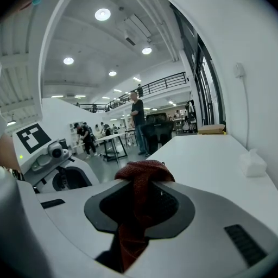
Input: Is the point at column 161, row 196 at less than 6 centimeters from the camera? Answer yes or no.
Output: no
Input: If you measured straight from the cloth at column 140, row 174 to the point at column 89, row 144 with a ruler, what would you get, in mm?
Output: approximately 4153 millimeters
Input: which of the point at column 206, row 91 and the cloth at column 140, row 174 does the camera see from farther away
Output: the point at column 206, row 91
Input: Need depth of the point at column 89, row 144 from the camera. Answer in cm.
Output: approximately 352.1 centimeters
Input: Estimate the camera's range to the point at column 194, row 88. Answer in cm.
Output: approximately 328.3 centimeters
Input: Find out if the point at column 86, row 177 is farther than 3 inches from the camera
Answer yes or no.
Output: yes
